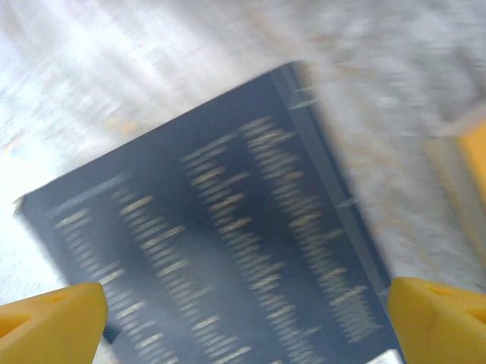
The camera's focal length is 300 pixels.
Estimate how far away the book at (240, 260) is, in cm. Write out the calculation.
Actual size ≈ 12.4 cm
Edge pixels: (108, 322), (357, 206)
Size in the image = sqrt((357 - 108)^2 + (322 - 206)^2) = 275 px
Depth = focal length * actual size / size in the image = 300 * 12.4 / 275 = 13.5 cm
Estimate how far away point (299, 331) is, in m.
0.139
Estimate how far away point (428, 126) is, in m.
0.140
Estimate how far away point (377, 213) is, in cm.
14.5
